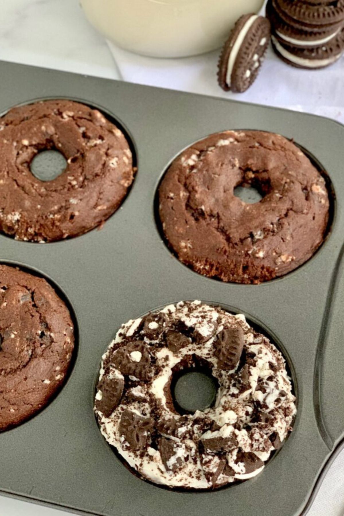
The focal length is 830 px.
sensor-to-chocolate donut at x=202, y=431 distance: 36.1 cm
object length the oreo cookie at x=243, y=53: 4.3 cm
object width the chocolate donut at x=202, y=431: 8.7 cm
